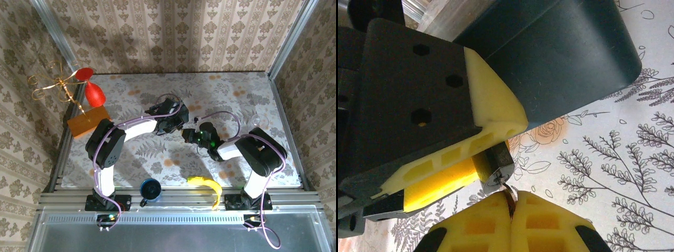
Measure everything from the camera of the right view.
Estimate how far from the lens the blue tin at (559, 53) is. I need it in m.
Roughly 0.087 meters.
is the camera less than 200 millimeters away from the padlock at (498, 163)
Yes
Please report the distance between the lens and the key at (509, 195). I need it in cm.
That's 8.5 centimeters.
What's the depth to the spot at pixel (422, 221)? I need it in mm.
About 227 millimeters.
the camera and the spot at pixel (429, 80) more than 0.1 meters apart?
No
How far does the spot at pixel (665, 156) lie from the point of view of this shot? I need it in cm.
Depth: 10.1 centimeters.
